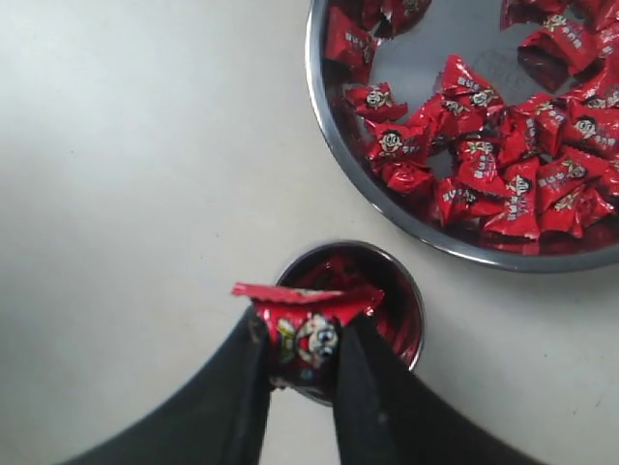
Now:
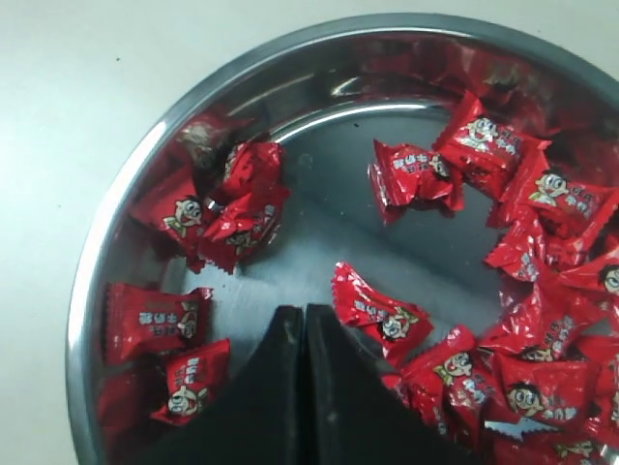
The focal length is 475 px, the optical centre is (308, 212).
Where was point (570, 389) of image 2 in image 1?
[613, 127]
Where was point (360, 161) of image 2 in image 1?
out of view
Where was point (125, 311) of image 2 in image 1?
[337, 27]
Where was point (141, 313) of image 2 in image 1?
[346, 32]
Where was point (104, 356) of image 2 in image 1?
[325, 49]
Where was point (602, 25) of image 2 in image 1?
out of view
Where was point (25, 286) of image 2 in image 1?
[242, 19]
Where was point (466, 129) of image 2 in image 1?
out of view
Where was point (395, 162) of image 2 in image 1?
out of view
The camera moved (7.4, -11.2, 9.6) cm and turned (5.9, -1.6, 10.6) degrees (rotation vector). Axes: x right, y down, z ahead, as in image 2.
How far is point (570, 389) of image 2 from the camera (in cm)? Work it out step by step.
Match in image 1: (613, 127)
Lens distortion: small
With the camera's turn undone = (613, 127) rotated by (-5.9, 1.6, -10.6) degrees = (609, 120)
Parallax in y = 120 − 389 = -269 px
Pixels from centre = 120 − 212 = -92 px
Depth = (focal length × move down − pixels from centre × move ahead) ÷ parallax = (475 × (-11.2) − (-92) × 9.6) ÷ (-269) = (-5320 − (-883.2)) ÷ (-269) = -4436.8 ÷ (-269) = 16.5 cm
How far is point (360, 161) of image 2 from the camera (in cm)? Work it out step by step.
Match in image 1: out of view, so can't triangulate
Depth by eye ≈ 21.3 cm
